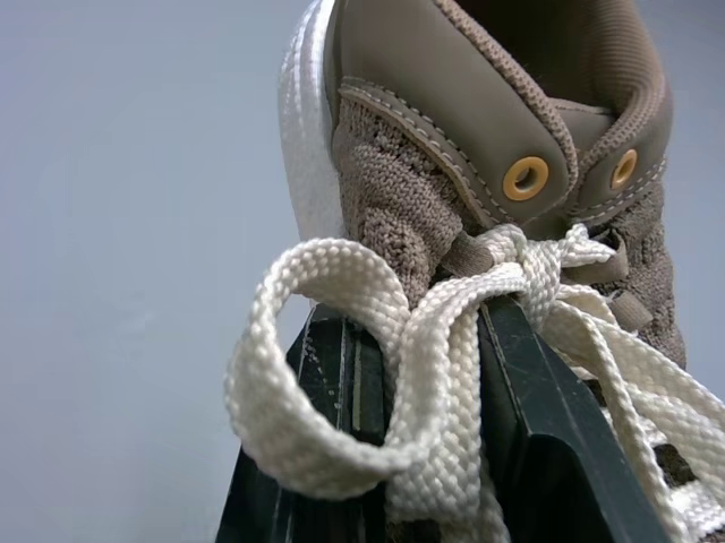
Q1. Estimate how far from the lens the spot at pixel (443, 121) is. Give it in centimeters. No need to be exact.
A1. I'd say 8 cm.

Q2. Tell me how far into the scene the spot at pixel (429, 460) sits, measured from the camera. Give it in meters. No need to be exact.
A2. 0.06 m.

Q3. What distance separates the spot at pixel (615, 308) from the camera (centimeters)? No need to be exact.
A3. Its depth is about 10 cm.

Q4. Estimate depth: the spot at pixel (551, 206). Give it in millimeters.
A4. I'd say 89 mm.

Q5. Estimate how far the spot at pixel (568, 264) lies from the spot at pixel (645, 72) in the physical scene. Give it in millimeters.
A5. It comes to 44 mm.

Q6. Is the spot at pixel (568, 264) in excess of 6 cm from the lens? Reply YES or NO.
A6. YES

